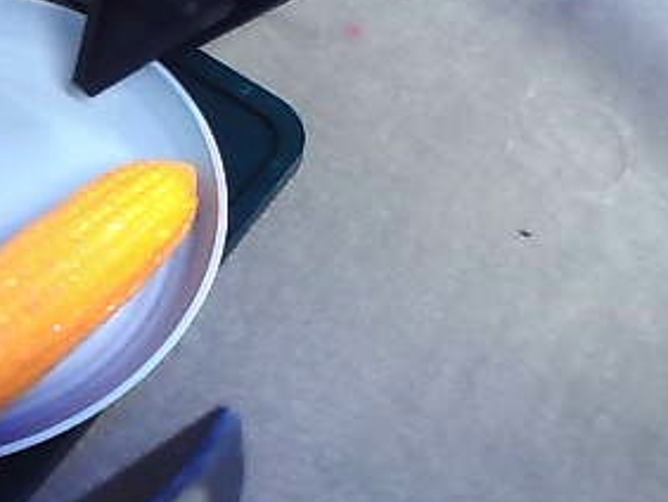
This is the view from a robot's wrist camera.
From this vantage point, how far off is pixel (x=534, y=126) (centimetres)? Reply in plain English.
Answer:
In this image, the depth of pixel (x=534, y=126) is roughly 53 centimetres.
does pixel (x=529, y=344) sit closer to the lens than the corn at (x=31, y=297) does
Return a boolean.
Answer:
False
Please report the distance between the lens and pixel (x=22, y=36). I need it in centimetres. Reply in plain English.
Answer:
Along the camera's viewing axis, pixel (x=22, y=36) is 49 centimetres out.
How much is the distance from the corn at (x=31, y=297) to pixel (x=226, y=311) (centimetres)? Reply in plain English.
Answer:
From the corn at (x=31, y=297) to pixel (x=226, y=311) it is 8 centimetres.
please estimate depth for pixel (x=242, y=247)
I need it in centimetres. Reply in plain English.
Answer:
From the viewpoint of this photo, pixel (x=242, y=247) is 47 centimetres away.
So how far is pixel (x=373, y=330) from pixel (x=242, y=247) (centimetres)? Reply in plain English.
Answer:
Taking depth into account, pixel (x=373, y=330) and pixel (x=242, y=247) are 7 centimetres apart.
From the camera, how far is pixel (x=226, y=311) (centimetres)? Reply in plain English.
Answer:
The estimated depth of pixel (x=226, y=311) from the camera is 46 centimetres.
